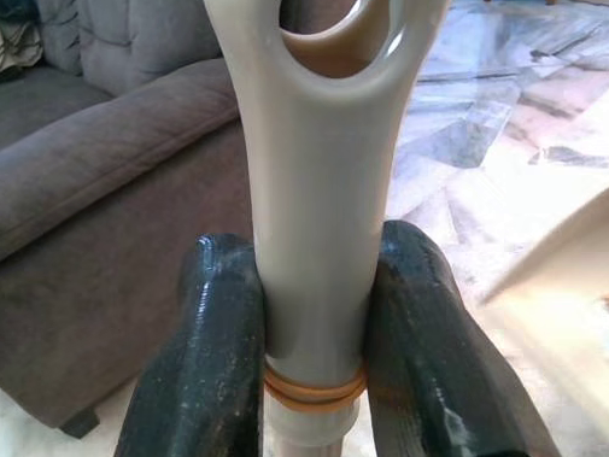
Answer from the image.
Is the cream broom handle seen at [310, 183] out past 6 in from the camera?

No

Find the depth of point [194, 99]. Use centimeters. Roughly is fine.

80 cm

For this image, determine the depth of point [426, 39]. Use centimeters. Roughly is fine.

6 cm

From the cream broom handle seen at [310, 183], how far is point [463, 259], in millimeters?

1122 mm

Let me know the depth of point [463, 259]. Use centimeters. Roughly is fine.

113 cm

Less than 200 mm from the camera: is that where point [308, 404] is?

Yes

